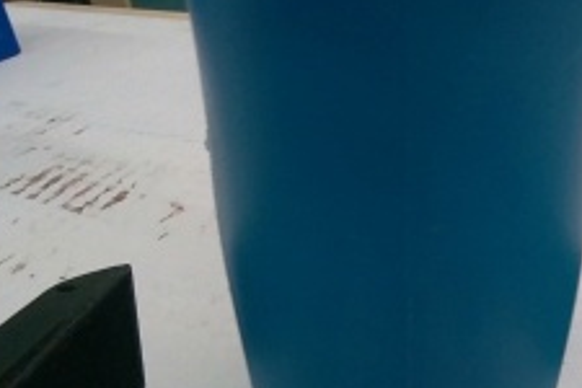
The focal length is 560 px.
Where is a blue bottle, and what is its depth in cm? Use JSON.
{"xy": [402, 58], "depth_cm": 4.4}
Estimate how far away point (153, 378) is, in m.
0.173
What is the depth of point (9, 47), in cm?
45.9
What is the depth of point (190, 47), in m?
0.455
